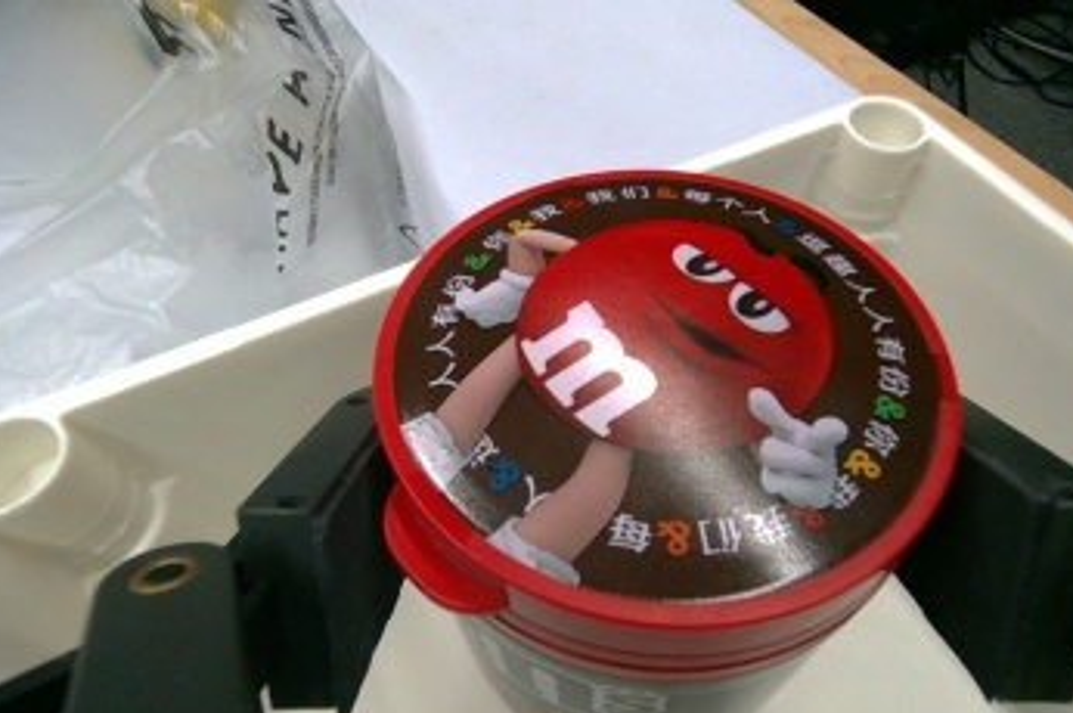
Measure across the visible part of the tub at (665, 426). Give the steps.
True size ≈ 6.4 cm
Edges: (453, 233), (838, 629)
Size in the image = sqrt((838 - 453)^2 + (629 - 233)^2) = 552 px
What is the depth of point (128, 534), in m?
0.11
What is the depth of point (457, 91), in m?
0.28
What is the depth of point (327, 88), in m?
0.21
